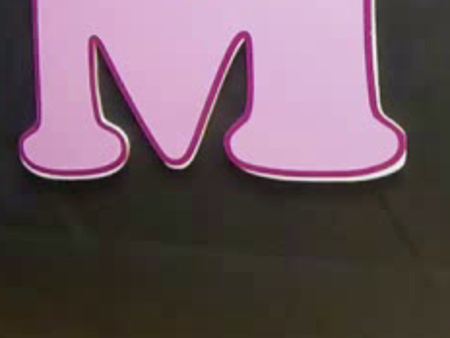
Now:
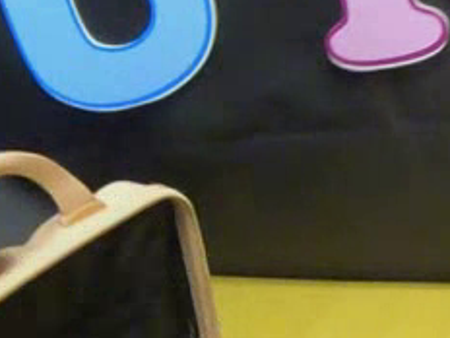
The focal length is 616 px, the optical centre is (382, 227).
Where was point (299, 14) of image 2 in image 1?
[9, 109]
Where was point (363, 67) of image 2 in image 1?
[49, 174]
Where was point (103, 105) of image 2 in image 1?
out of view
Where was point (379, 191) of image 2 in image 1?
[64, 293]
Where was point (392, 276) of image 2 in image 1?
out of view
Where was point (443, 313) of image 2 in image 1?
out of view
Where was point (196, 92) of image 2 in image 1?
out of view
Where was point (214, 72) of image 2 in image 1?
out of view
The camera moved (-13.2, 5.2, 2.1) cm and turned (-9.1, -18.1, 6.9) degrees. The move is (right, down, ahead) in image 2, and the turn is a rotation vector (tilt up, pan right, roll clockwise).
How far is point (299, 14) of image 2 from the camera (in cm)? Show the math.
In image 1: (9, 109)
Lens distortion: too large to triangulate
Depth by eye ≈ 54.9 cm
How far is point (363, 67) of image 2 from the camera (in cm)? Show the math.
In image 1: (49, 174)
Lens distortion: too large to triangulate
Depth by eye ≈ 56.8 cm
